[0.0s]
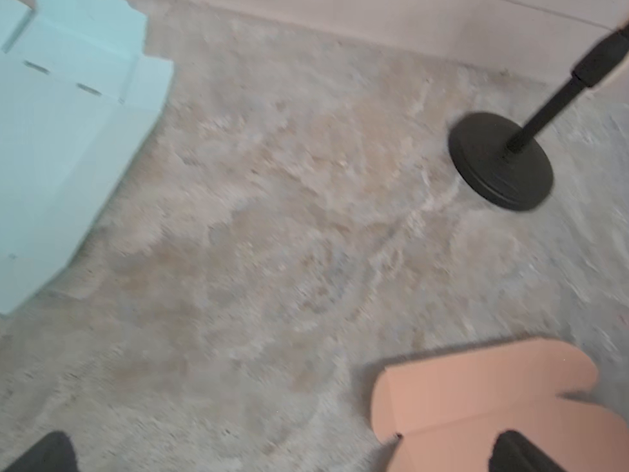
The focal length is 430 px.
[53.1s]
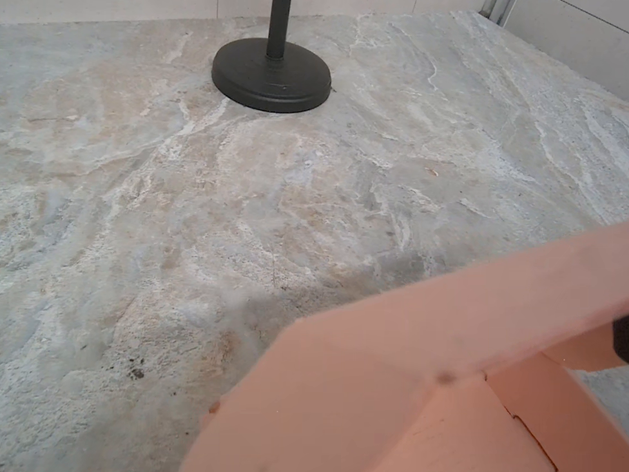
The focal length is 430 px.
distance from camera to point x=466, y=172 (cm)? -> 37.1 centimetres.
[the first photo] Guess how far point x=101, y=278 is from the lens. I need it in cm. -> 27.9 centimetres.
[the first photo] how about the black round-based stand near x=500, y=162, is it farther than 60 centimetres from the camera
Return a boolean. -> False
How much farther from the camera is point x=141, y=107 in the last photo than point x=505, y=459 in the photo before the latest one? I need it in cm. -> 25.0 centimetres.
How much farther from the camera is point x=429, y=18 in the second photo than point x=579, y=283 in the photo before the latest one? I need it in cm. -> 19.1 centimetres.
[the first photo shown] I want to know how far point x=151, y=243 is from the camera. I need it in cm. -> 30.2 centimetres.
